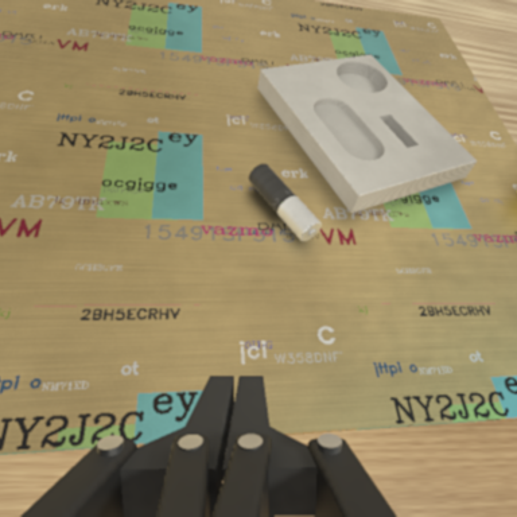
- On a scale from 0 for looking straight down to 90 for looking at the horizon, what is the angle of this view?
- ~36 degrees
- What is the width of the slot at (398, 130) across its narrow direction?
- ~1.0 cm
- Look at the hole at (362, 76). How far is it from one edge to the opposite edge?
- ~3.9 cm
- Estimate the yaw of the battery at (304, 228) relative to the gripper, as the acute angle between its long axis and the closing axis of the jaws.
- ~54 degrees
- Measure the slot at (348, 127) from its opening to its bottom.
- ~0.5 cm
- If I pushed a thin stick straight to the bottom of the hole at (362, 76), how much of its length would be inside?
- ~1.0 cm
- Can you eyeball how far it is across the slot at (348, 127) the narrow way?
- ~2.8 cm
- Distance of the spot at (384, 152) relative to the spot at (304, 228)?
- ~8.4 cm
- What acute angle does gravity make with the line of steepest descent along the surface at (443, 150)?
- ~90 degrees
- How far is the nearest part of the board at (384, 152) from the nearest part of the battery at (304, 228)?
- ~2.9 cm
